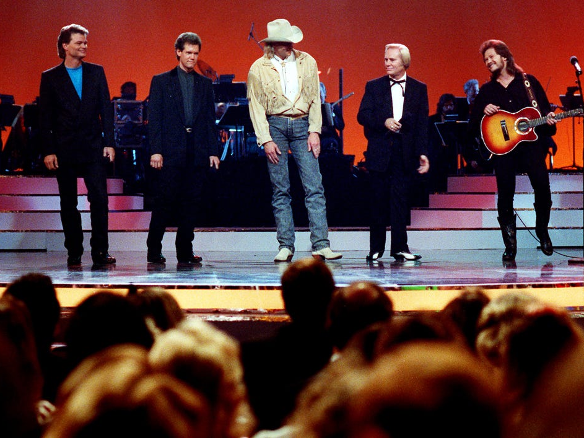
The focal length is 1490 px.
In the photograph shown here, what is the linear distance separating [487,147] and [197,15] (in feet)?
39.3

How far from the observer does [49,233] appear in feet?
44.8

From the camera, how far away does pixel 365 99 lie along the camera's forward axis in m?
10.9

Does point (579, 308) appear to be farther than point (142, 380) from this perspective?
Yes

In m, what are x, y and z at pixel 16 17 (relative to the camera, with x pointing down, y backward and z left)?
(-3.04, -22.43, 4.14)

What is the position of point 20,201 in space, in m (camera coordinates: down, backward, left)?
(-0.18, -15.00, 2.73)

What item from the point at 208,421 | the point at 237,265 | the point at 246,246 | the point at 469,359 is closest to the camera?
the point at 469,359

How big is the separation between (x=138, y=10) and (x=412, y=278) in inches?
597

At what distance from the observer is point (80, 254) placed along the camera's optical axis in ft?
33.6

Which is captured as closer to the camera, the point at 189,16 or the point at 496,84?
the point at 496,84

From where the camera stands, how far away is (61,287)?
7508mm

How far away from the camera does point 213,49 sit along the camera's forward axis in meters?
22.5

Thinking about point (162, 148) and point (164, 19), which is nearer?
point (162, 148)

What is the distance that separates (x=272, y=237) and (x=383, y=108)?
3.31 meters

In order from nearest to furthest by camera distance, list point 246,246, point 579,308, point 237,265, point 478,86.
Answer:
point 579,308 < point 237,265 < point 246,246 < point 478,86

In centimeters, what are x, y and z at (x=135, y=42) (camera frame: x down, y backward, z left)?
(-267, -2254, 237)

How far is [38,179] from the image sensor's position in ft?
52.3

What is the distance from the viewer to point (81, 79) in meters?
10.3

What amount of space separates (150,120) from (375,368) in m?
9.02

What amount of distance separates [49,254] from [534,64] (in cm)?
1198

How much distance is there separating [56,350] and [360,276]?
3.37m

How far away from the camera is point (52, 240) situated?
13.6 meters

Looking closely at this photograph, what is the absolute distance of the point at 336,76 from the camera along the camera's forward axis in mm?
22682
